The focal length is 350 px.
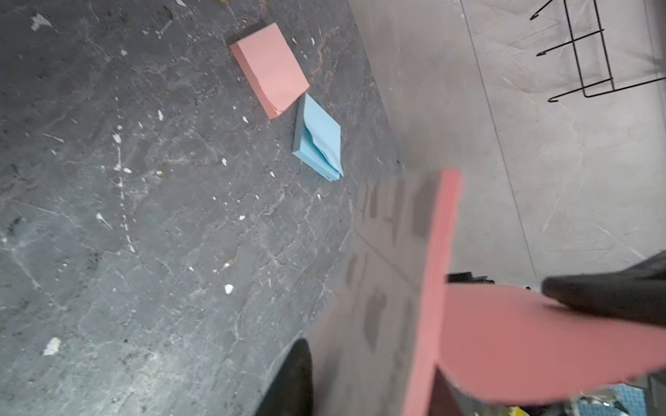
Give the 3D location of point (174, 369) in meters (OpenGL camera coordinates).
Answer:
(-0.099, -0.094, -0.244)

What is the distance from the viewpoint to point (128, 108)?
238 mm

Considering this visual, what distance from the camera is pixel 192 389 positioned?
25.3cm

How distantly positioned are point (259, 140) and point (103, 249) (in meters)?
0.163

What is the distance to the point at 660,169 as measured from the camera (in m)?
0.545

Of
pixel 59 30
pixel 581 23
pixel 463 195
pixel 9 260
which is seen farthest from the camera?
pixel 463 195

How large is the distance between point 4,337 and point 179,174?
0.397ft

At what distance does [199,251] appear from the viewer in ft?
0.886

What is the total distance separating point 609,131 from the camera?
21.77 inches

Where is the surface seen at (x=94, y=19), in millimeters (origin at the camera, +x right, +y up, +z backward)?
(-154, 116, -226)

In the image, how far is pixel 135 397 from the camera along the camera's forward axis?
22.2 cm

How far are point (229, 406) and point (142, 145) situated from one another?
0.599 feet

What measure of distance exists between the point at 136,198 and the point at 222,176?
0.240ft

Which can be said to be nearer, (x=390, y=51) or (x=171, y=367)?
(x=171, y=367)

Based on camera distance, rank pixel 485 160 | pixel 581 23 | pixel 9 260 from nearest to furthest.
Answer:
pixel 9 260, pixel 581 23, pixel 485 160

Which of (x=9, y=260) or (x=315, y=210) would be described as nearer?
(x=9, y=260)

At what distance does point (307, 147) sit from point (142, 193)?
18.9 centimetres

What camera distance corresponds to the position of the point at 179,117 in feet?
0.883

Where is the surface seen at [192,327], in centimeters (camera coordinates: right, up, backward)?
(-9.4, -7.4, -25.8)

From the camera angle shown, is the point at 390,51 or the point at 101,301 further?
the point at 390,51

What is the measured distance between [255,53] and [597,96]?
1.828 feet

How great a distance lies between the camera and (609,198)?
0.599 meters

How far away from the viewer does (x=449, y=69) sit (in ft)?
2.048
